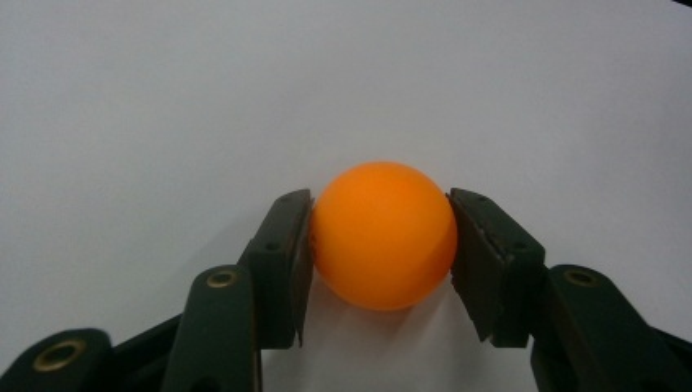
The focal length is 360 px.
Question: How far into the scene is the orange ball at <381, 236>, counting from the camera, in mm? Just the number.
Answer: 71

Question: For my depth test, please say which of the surface at <384, 314> and the surface at <257, 285> is the farther object.
Answer: surface at <384, 314>

Question: Distance from camera to the surface at <315, 218>: does it exceed 100 millimeters? (Y/N)
Answer: N

